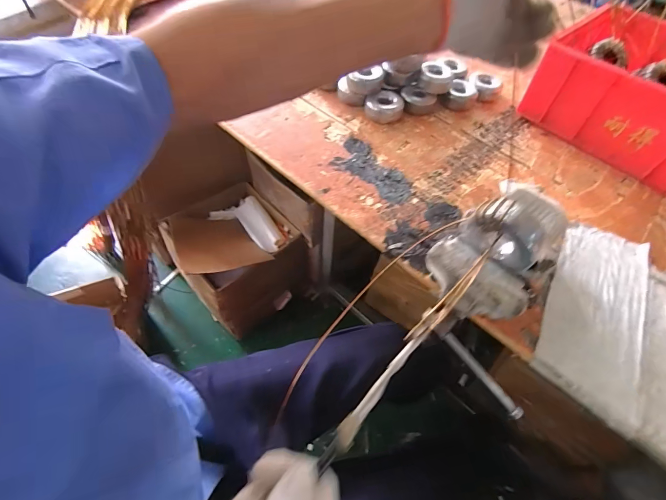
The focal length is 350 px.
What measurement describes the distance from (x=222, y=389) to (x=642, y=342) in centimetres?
56.6

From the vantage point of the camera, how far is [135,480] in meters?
0.290

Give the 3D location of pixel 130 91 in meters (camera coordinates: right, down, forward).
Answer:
(-0.135, -0.106, 0.237)

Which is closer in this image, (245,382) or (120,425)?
(120,425)

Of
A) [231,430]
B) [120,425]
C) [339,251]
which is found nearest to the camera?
[120,425]

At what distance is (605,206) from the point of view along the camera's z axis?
59.5 cm

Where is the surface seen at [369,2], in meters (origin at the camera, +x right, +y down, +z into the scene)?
(0.029, -0.199, 0.284)

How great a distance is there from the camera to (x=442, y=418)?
3.424 ft

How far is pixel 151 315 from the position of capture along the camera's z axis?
3.895 feet

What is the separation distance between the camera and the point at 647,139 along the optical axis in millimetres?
592

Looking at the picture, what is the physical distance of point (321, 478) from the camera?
0.248 metres

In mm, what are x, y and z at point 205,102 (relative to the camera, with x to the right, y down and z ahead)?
(-107, -124, 298)

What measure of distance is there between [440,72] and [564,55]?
0.672 ft

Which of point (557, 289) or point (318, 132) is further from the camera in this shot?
point (318, 132)

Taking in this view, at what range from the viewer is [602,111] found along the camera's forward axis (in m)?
0.614

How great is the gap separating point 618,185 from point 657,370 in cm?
34.0

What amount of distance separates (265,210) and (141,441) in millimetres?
885

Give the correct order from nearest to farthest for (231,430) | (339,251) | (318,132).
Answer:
1. (231,430)
2. (318,132)
3. (339,251)

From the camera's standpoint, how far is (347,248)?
1295 millimetres

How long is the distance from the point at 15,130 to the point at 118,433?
0.228 m

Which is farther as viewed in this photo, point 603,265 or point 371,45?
point 603,265

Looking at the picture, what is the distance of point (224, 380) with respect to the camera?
513mm

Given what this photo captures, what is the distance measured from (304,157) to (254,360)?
35.8 cm
